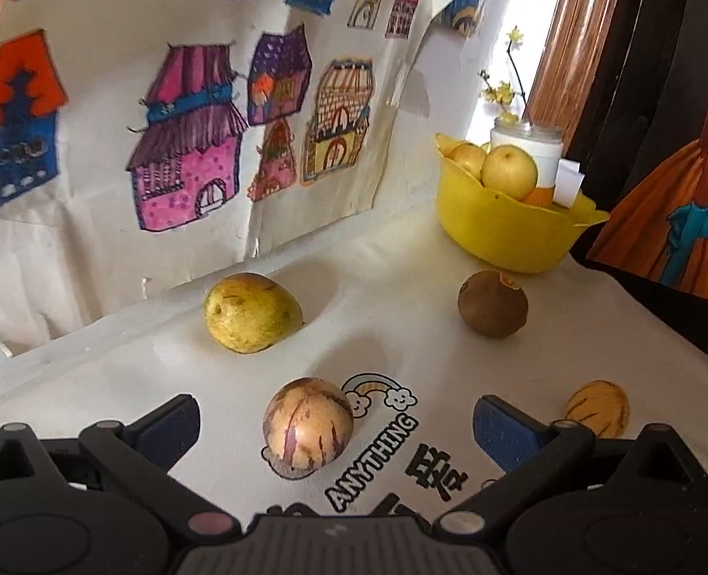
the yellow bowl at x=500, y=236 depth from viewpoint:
42.0 cm
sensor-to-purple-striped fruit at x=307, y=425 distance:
20.3 cm
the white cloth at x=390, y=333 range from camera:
33.8 cm
